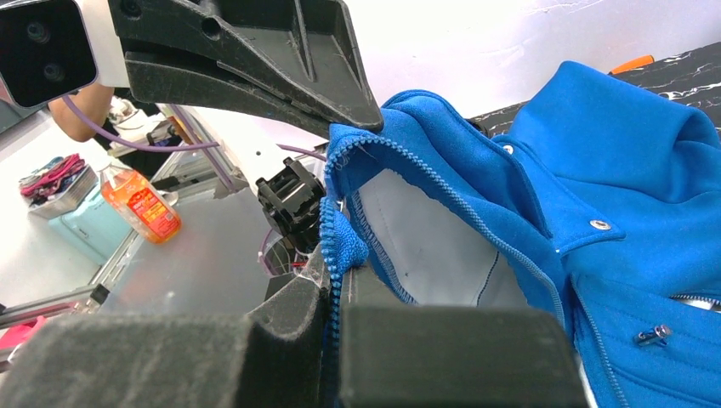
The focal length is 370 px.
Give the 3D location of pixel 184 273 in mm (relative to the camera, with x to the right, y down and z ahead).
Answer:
(-325, 120, 673)

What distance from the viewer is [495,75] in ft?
2.355

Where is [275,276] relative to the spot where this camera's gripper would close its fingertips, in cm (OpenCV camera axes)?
(-12.4, 8.9, 42.3)

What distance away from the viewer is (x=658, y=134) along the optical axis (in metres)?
0.381

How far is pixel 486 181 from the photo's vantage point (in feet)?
0.581

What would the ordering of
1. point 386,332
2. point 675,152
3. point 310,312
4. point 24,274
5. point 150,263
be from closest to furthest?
point 386,332 < point 310,312 < point 675,152 < point 150,263 < point 24,274

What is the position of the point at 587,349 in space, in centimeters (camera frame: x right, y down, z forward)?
(18.3, 11.5, 29.4)

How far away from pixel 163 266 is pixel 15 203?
6.237ft

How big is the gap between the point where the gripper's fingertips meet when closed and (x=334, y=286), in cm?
4.5

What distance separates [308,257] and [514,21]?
1.803 feet

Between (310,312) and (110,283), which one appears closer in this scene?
(310,312)

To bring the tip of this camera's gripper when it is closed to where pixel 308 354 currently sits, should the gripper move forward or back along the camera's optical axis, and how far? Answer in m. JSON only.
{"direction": "back", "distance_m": 0.088}

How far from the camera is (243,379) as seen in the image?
3.9 centimetres

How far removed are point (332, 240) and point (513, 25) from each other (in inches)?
27.81

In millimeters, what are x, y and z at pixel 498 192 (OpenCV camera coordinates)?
(67, -7, 180)

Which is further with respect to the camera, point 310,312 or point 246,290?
point 246,290

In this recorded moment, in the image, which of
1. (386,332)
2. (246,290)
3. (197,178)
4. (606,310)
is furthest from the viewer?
(197,178)

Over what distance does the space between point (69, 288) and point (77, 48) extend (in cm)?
252.7

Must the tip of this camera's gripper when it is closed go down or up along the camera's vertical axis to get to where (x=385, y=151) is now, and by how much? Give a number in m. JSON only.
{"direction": "up", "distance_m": 0.039}

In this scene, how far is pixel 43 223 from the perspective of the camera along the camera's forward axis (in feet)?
6.700

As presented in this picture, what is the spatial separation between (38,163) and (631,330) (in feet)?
9.029

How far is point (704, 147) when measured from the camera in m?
0.368

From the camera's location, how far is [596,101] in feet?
1.424

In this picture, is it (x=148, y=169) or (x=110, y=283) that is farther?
(x=148, y=169)

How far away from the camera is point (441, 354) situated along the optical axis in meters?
0.031

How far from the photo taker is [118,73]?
0.586 ft

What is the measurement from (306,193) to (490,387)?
0.468 m
